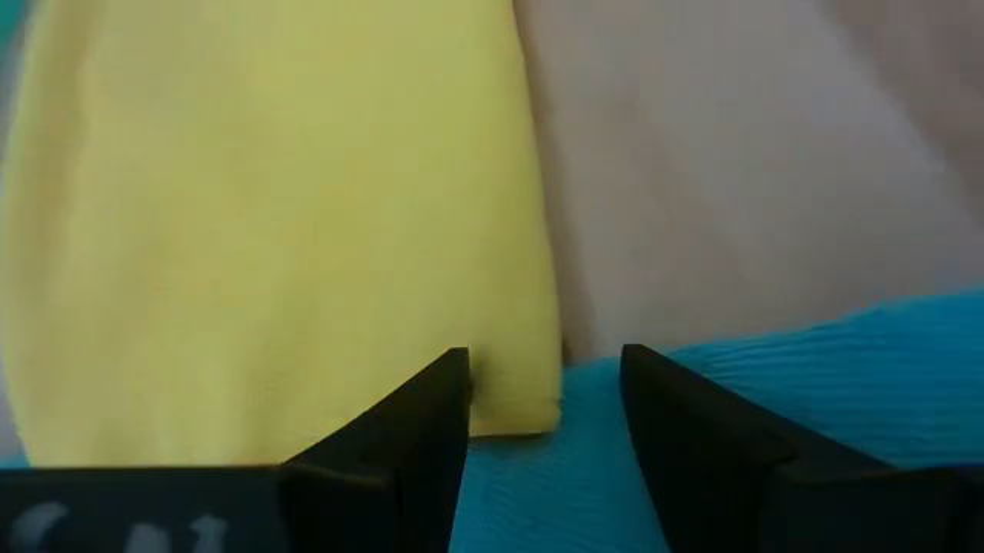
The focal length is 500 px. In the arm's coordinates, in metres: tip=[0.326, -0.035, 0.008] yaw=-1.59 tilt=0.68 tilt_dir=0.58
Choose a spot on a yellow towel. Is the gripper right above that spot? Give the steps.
Yellow towel: pixel (274, 228)
Spot straight below the gripper: (560, 369)
Error right in the picture ≈ -0.096 m
Error up in the picture ≈ 0.046 m
Picture right, in the arm's axes = (cos(yaw), sin(yaw)) = (cos(-1.59), sin(-1.59)) = (-0.019, -1.000)
Picture up, in the arm's axes = (-sin(yaw), cos(yaw)) = (1.000, -0.019)
Move = error right * picture right + error up * picture up = -0.096 * (-0.019, -1.000) + 0.046 * (1.000, -0.019) = (0.048, 0.095) m
New position = tip + move = (0.326, -0.035) + (0.048, 0.095) = (0.374, 0.060) m
Length of the move = sqrt(0.048^2 + 0.095^2) = 0.106 m
Lined up (within 0.02 m)? 0.106 >= 0.02, so no
